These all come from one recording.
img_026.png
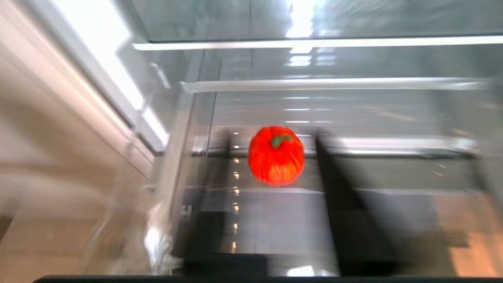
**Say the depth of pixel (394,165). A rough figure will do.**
43 cm

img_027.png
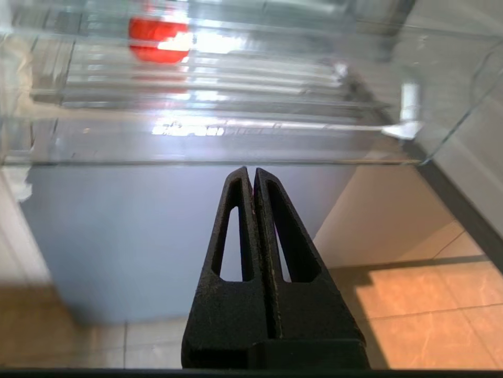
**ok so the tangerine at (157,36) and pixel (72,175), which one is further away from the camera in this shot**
Pixel (72,175)

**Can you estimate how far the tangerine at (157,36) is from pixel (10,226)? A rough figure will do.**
57 cm

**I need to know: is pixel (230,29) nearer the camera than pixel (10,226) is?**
Yes

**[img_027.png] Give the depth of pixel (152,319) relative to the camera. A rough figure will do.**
102 cm

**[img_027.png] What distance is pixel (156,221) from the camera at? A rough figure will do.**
65 cm

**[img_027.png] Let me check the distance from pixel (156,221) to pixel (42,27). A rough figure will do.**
39 cm

